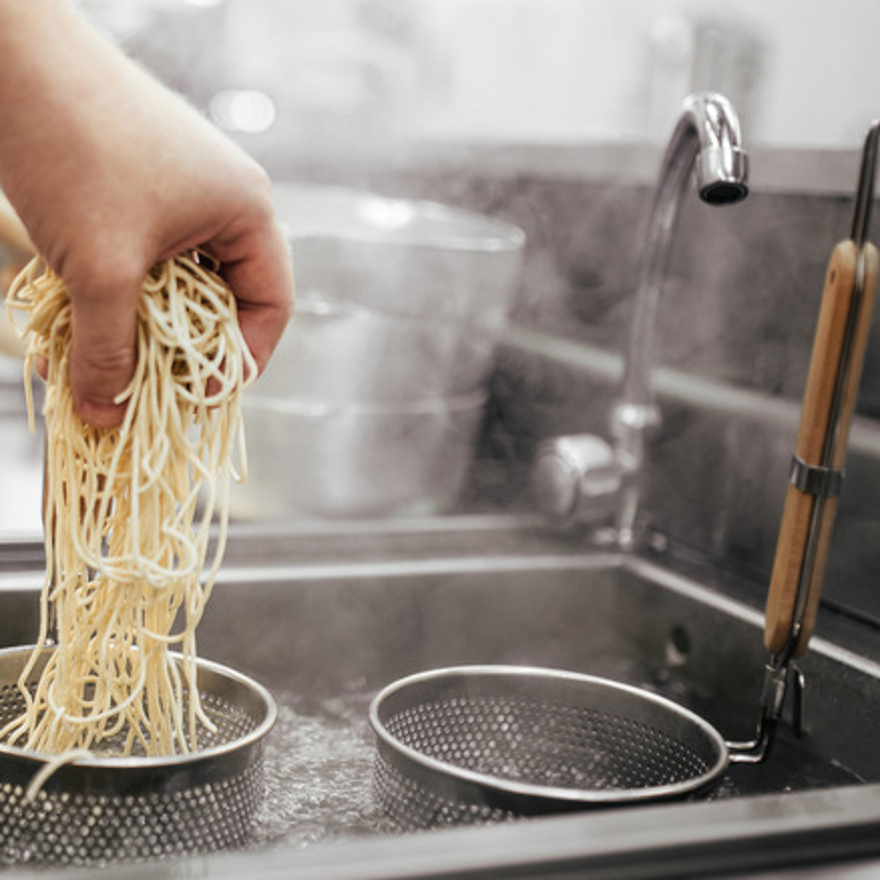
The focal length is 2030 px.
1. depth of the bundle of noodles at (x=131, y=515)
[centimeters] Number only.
83.9
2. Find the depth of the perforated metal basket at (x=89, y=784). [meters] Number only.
0.749
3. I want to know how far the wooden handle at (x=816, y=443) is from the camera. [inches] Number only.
33.2
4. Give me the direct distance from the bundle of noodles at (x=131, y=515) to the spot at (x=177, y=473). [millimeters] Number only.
31
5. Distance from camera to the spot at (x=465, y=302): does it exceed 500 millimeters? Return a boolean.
True
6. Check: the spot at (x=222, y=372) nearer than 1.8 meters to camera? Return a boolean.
True
